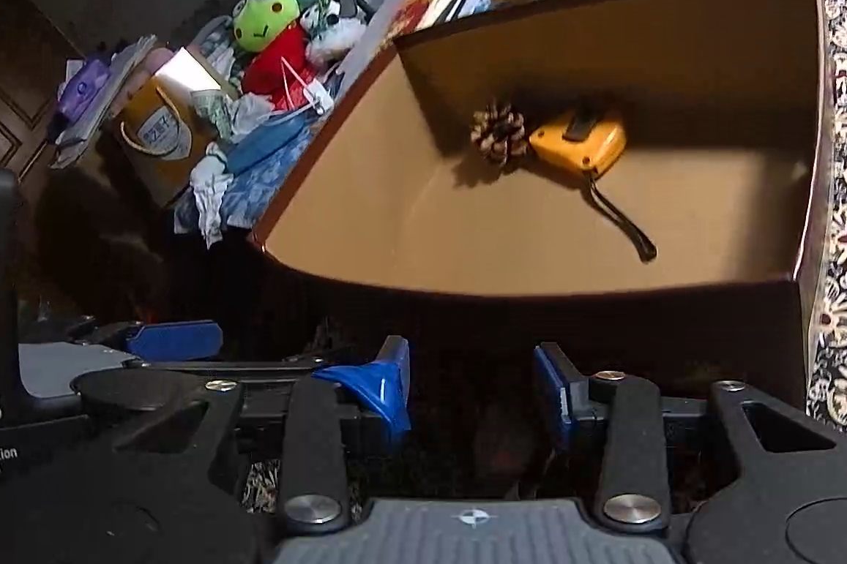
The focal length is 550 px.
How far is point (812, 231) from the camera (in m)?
0.148
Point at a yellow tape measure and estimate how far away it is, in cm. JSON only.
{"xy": [579, 143], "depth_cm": 35.7}
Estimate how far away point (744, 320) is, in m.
0.151
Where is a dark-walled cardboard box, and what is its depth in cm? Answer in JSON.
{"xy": [546, 224], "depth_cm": 35.5}
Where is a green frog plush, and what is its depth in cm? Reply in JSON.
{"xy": [271, 34], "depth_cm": 82.6}
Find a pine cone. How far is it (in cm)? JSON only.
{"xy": [497, 132], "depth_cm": 39.4}
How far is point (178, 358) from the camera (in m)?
0.212
